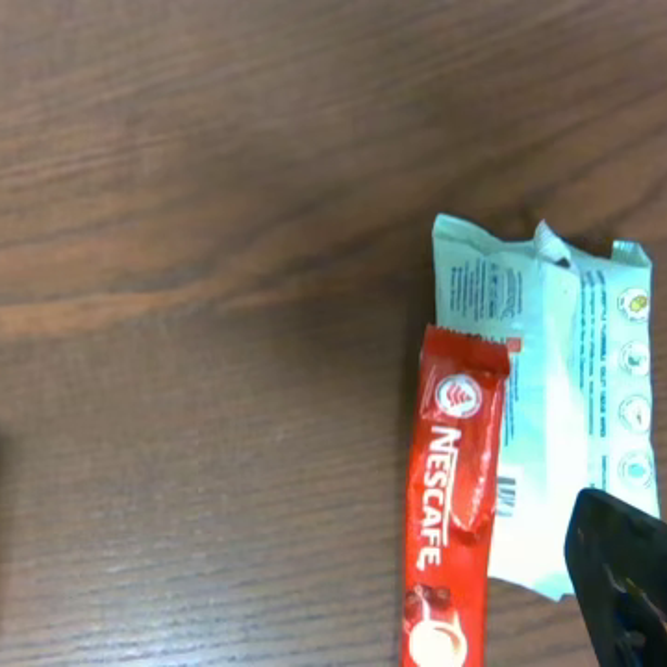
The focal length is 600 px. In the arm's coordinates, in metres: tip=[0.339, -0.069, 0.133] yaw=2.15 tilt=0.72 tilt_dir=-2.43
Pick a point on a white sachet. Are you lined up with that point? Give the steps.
White sachet: at (575, 401)
Going straight down, the gripper lands at: (295, 524)
Offset right in the picture ~ 0.098 m
Offset up in the picture ~ 0.041 m
Picture right, in the arm's axes = (cos(yaw), sin(yaw)) = (cos(2.15), sin(2.15)) = (-0.547, 0.837)
Picture up, in the arm's axes = (-sin(yaw), cos(yaw)) = (-0.837, -0.547)
Move = offset right * picture right + offset up * picture up = 0.098 * (-0.547, 0.837) + 0.041 * (-0.837, -0.547) = (-0.088, 0.060) m
New position = tip + move = (0.339, -0.069) + (-0.088, 0.060) = (0.251, -0.009) m
Length of the move = sqrt((-0.088)**2 + 0.060**2) = 0.107 m
Lined up (within 0.02 m)? 0.107 >= 0.02, so no
